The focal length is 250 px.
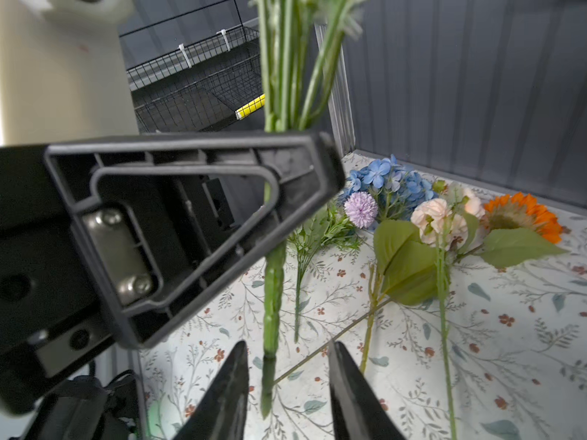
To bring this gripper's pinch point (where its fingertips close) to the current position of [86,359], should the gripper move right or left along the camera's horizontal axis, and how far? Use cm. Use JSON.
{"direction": "left", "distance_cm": 6.6}

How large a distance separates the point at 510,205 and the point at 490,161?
0.577 feet

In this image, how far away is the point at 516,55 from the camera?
397mm

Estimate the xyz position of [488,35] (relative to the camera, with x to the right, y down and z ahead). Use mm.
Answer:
(324, -288, 409)

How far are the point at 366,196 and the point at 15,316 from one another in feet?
1.429

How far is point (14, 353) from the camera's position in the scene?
2.69 inches

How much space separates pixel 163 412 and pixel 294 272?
0.963 feet

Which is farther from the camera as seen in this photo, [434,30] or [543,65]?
[434,30]

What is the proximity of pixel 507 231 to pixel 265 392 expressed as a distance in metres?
0.415

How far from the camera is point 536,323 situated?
0.325 metres

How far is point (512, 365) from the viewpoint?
11.91 inches

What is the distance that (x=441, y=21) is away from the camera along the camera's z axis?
44.7 cm

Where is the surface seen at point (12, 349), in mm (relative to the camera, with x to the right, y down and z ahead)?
(-78, 34, 68)

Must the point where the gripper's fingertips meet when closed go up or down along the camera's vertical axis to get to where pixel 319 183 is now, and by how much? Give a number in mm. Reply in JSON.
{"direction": "up", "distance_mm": 56}

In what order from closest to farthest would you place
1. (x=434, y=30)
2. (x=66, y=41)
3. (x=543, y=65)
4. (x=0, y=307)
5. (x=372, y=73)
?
(x=0, y=307), (x=66, y=41), (x=543, y=65), (x=434, y=30), (x=372, y=73)

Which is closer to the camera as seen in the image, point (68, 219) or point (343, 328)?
point (68, 219)

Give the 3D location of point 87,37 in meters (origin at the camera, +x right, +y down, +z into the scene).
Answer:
(-0.083, -0.069, 0.097)

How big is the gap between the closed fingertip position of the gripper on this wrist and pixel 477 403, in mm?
322

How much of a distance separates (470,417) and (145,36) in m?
0.709

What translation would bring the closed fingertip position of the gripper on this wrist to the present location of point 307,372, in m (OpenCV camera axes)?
(0.022, 0.158, 0.266)

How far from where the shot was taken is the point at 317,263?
50.2cm

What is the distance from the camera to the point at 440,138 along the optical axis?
57.3cm

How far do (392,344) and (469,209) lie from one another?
0.839 feet

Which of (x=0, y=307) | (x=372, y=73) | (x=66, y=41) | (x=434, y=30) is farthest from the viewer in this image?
(x=372, y=73)

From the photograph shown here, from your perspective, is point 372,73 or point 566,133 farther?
point 372,73

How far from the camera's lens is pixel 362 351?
361mm

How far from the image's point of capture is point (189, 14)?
45.8cm
